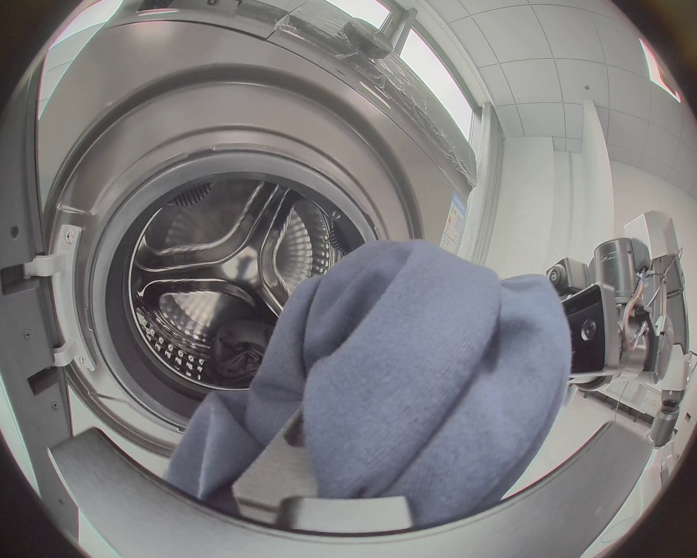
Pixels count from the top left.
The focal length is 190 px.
Q: What's the as-the-crow-flies distance from the point at x=381, y=169 to the point at x=335, y=145?
1: 1.2 centimeters
2: 5.9 centimeters
3: 3.5 centimeters
4: 2.0 centimeters
A: 2
Q: Quick one: depth of the point at x=350, y=178?
1: 9.8 centimeters
2: 17.7 centimeters
A: 2
Q: Between the point at x=500, y=156 and the point at x=335, y=145, which is at greater depth?
1: the point at x=500, y=156
2: the point at x=335, y=145
A: 1
